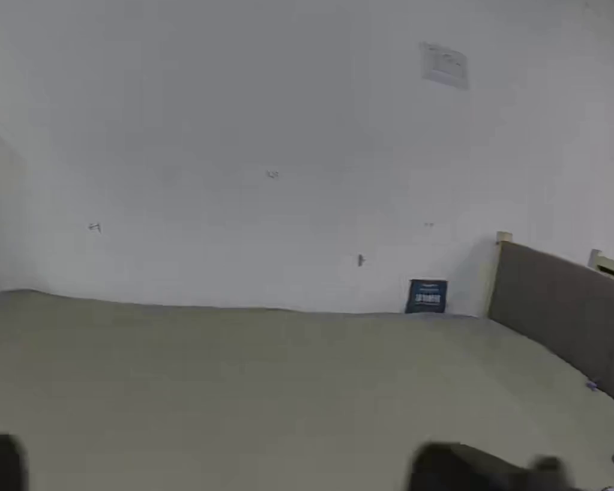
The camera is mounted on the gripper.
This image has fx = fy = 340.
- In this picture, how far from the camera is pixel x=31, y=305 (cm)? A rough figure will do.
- 89 cm.
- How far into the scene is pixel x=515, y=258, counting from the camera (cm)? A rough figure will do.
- 118 cm.
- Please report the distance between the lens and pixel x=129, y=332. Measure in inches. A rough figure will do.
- 33 in.
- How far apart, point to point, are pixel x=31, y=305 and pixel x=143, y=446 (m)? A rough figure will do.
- 0.83 m.
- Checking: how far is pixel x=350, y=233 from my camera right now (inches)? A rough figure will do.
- 49 in.
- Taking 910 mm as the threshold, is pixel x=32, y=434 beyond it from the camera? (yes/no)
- No.
